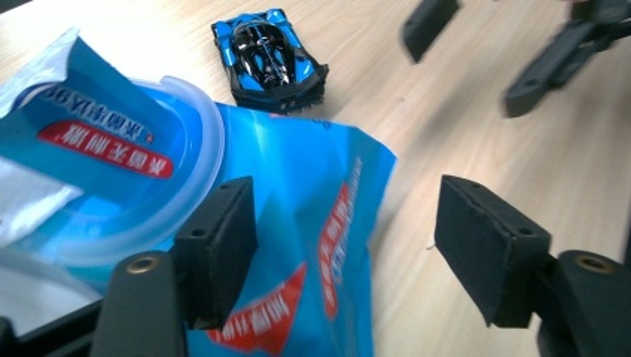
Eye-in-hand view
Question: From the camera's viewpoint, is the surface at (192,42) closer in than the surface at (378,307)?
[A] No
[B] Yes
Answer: [A]

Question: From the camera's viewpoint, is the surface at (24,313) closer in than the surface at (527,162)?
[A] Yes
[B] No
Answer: [A]

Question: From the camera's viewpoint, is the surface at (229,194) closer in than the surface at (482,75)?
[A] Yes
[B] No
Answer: [A]

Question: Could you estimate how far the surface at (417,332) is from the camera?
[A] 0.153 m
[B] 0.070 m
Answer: [A]

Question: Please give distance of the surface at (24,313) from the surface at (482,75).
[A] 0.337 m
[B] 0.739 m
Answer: [A]

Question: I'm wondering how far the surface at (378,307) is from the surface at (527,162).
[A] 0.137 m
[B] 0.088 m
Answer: [A]

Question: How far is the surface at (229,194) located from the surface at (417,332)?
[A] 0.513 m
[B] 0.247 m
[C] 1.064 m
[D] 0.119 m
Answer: [D]

